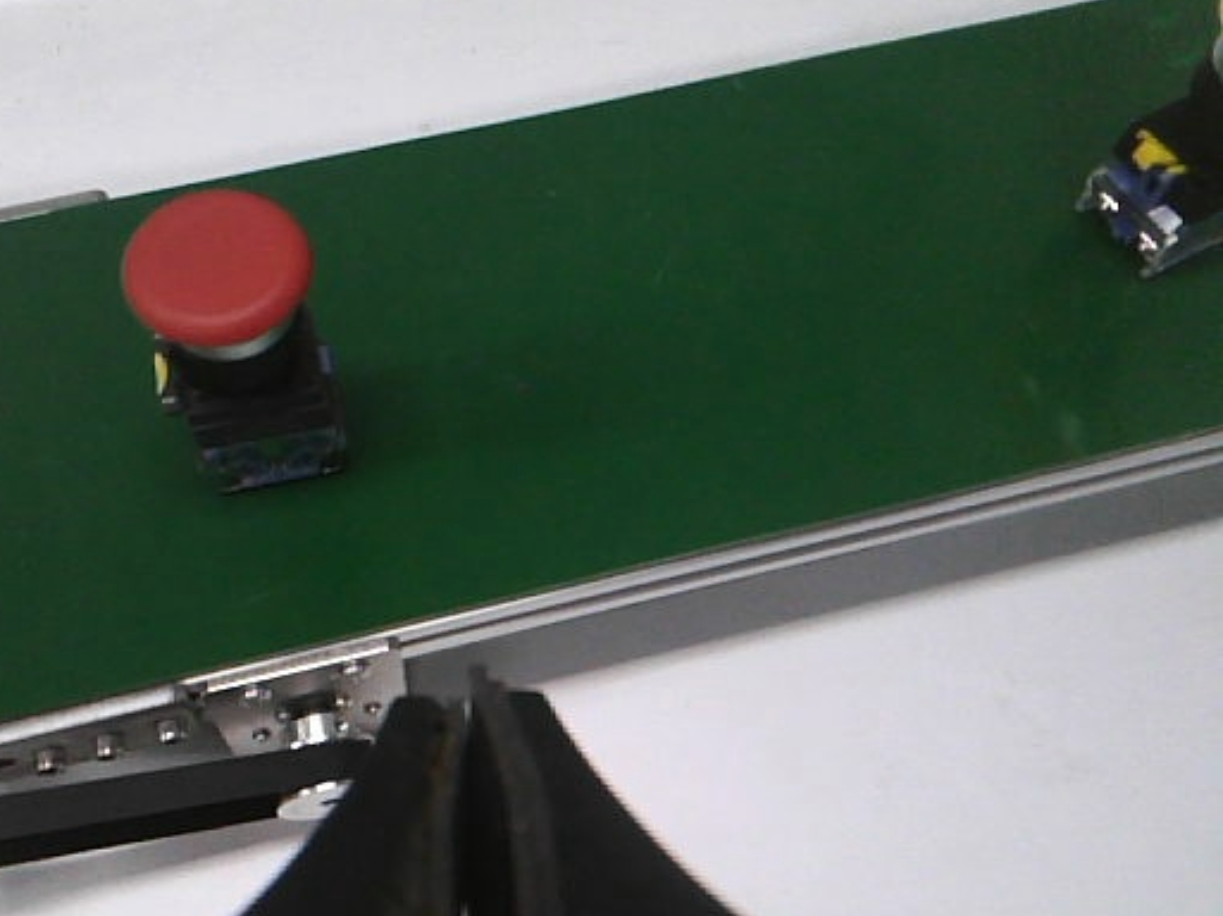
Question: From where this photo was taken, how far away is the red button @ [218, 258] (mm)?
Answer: It's roughly 232 mm from the lens.

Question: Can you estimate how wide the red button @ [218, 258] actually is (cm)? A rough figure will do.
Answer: It's about 4 cm across.

